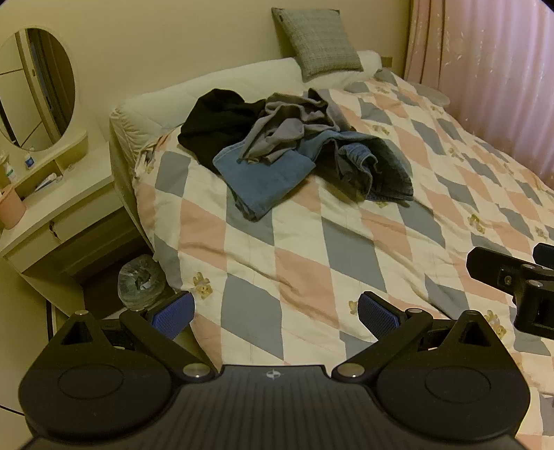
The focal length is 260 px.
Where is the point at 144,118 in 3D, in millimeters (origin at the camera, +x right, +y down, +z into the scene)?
(-489, -397, 821)

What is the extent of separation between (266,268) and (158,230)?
0.323 metres

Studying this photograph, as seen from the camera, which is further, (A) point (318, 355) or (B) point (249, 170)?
(B) point (249, 170)

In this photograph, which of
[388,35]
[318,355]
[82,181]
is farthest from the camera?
[388,35]

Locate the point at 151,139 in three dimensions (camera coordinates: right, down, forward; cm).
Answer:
(-45.2, -31.1, 82.8)

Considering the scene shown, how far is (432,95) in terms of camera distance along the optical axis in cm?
143.7

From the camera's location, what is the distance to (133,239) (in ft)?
4.014

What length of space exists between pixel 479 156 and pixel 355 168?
2.560 feet

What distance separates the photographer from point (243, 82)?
0.982 metres

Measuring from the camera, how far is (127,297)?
1005 millimetres

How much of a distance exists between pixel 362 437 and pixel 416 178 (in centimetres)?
85.7

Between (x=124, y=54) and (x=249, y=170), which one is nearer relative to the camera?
(x=249, y=170)

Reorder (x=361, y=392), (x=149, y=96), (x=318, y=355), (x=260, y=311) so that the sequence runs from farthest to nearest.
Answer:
1. (x=149, y=96)
2. (x=260, y=311)
3. (x=318, y=355)
4. (x=361, y=392)

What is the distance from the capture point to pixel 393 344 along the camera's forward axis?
69mm

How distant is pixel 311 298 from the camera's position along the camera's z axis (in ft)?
1.683

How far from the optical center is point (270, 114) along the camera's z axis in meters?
0.697

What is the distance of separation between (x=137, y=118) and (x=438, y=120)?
130.2 cm

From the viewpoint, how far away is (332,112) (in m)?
0.620

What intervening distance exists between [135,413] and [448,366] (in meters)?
0.078

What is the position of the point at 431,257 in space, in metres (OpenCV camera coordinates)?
(0.389, 0.078, 0.570)

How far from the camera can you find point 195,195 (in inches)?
25.50

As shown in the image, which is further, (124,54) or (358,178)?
(124,54)

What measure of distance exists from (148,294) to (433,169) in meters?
1.270
